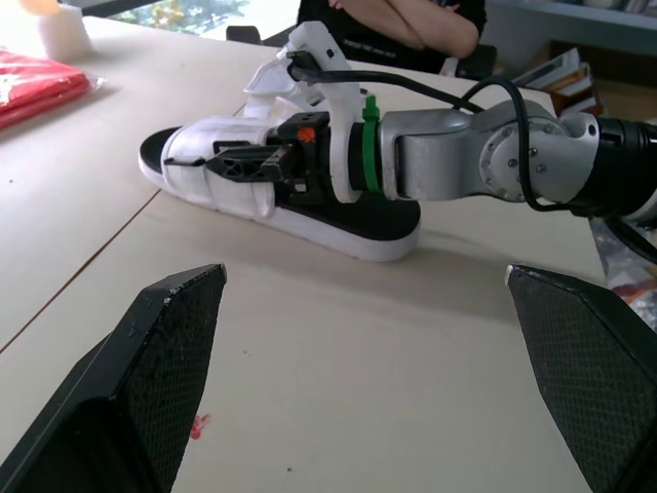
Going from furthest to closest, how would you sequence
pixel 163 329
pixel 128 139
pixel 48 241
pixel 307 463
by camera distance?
pixel 128 139 > pixel 48 241 > pixel 307 463 > pixel 163 329

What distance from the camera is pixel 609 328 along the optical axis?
66 millimetres

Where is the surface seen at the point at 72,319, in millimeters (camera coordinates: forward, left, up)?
(253, 164, -46)

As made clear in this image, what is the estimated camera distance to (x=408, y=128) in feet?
0.82

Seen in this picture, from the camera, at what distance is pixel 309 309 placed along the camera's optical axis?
10.67 inches

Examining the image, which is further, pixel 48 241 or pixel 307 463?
pixel 48 241

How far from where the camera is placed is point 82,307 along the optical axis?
0.26m

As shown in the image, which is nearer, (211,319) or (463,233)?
(211,319)

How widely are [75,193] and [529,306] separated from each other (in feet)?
1.21

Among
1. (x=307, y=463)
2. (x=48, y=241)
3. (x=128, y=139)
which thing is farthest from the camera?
(x=128, y=139)

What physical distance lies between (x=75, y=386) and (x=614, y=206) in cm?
28.4

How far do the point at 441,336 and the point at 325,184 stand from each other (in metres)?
0.13

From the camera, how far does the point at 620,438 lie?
0.06 metres

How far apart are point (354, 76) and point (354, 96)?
0.049ft

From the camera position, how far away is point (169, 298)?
73 mm

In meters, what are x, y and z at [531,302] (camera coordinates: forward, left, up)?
(0.091, -0.045, -0.012)

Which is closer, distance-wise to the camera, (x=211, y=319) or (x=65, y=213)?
(x=211, y=319)

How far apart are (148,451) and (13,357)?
23.3cm

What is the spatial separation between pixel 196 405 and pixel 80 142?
41.6 centimetres

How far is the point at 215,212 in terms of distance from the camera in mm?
335

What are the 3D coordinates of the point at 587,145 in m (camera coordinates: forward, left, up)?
(0.231, -0.149, 0.059)

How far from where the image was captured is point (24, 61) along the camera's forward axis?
18.36 inches

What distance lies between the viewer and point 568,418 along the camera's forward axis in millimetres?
76
